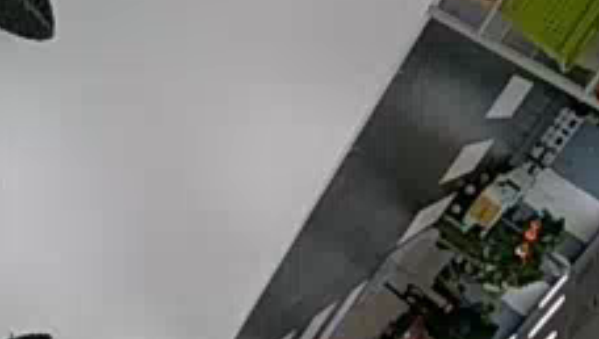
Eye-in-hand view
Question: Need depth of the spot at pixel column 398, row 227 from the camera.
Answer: The depth is 609.7 cm.

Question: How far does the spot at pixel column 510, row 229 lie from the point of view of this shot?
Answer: Depth: 923.8 cm.

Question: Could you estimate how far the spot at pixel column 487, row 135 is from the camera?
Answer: Depth: 699.9 cm.

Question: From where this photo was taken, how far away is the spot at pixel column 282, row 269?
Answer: Looks like 373.3 cm.

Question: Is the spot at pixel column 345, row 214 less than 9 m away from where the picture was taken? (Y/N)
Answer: Y.

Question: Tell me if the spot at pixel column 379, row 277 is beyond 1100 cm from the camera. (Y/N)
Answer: N.

